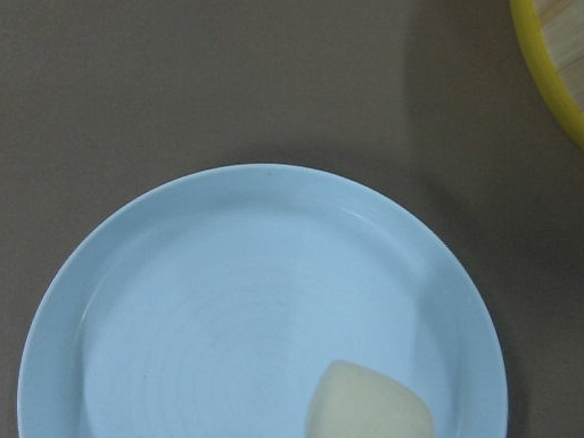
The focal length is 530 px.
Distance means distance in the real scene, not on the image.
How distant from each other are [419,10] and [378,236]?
0.311ft

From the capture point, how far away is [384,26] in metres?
0.216

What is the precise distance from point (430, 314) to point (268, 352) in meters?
0.068

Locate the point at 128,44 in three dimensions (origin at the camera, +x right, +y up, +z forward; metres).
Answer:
(-0.068, 0.072, 0.222)

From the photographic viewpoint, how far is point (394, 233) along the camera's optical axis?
0.204m

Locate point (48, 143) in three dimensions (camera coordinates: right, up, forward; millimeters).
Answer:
(-101, 31, 225)

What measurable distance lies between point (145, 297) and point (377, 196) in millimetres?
103

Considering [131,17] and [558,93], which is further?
[131,17]

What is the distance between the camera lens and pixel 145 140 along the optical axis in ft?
0.729

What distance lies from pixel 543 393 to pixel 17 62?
10.14 inches

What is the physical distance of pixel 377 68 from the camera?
216 mm

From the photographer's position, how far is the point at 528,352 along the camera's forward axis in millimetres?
215

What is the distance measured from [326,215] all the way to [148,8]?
4.46 inches

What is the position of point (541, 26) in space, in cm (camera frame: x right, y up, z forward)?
(9.3, 7.2, 19.2)

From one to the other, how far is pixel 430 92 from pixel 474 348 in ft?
0.341

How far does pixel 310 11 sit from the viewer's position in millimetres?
217

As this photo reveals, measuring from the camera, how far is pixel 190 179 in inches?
7.87

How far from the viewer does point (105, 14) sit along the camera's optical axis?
8.74 inches

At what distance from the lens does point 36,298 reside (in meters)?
0.226
